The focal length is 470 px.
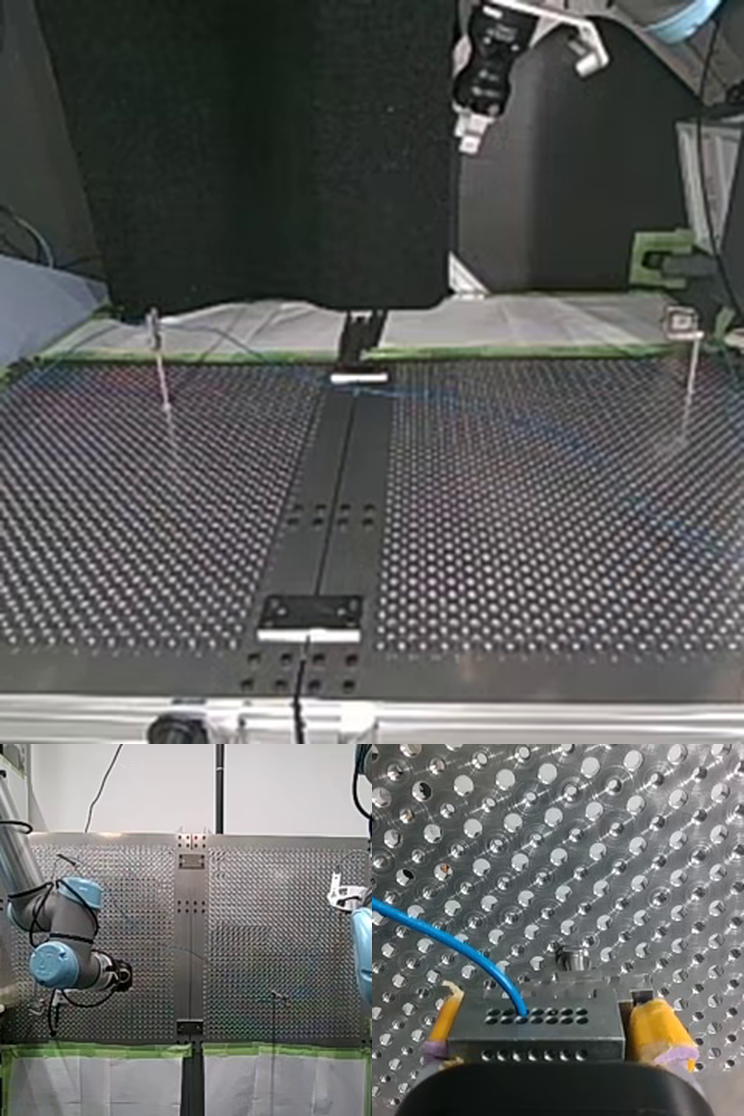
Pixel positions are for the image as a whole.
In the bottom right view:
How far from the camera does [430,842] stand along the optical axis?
0.771 ft

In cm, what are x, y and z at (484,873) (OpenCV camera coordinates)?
(-3.8, -2.9, 24.3)

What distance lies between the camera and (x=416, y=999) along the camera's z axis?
274mm

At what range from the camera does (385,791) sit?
224 millimetres

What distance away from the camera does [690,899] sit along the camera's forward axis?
0.252 meters

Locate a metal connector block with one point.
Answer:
(538,1026)

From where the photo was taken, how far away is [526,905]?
0.251m

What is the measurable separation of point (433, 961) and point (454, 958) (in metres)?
0.013

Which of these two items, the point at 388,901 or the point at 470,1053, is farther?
the point at 388,901

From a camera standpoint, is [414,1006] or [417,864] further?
[414,1006]

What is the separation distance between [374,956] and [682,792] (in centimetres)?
18.6

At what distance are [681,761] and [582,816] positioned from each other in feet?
0.170

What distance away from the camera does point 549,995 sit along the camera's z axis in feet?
0.426

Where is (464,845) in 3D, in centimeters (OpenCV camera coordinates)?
(-4.7, -4.3, 23.6)

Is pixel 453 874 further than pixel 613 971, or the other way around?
pixel 613 971

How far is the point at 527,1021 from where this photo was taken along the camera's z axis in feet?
0.391

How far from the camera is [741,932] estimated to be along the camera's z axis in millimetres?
261

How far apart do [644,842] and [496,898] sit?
82 millimetres
